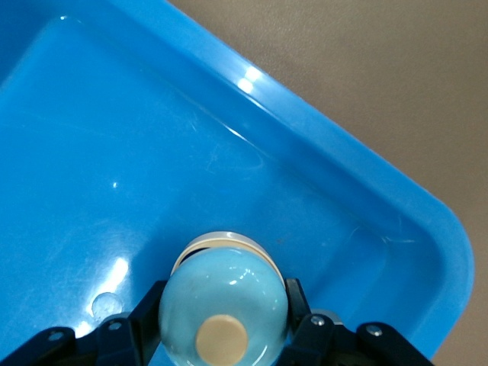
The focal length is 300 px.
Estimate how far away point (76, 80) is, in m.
0.152
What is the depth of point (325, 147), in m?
0.130
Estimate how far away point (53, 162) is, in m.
0.153
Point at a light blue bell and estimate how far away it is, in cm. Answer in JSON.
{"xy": [223, 313], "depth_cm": 11.6}
